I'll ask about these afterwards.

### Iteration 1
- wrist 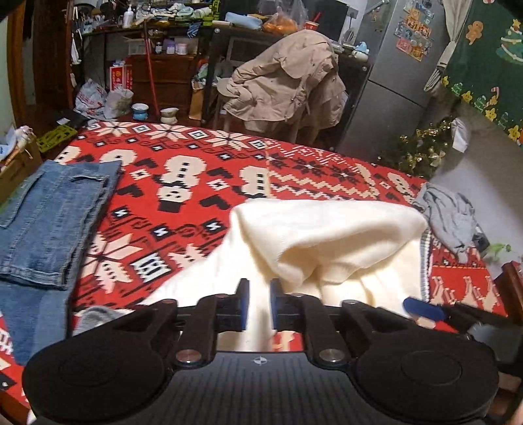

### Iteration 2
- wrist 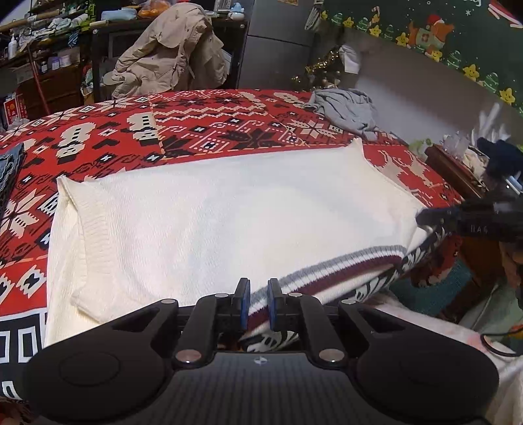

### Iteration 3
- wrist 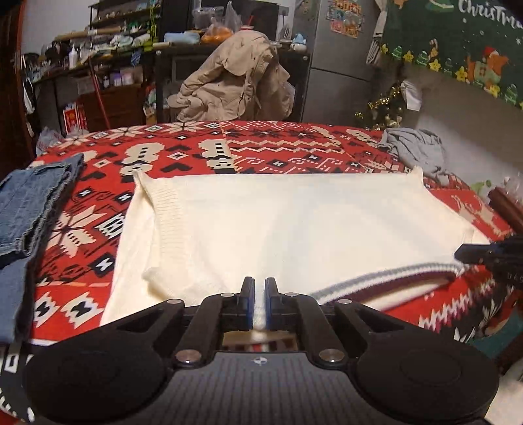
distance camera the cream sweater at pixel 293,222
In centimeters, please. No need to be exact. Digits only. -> 23
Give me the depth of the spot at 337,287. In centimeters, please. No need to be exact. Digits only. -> 17
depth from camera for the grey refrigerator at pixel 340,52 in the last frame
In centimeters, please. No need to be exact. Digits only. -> 121
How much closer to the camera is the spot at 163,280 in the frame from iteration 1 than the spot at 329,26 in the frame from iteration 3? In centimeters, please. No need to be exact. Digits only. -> 85
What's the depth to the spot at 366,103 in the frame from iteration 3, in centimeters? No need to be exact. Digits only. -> 147
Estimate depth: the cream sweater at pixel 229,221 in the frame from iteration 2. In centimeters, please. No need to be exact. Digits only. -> 22
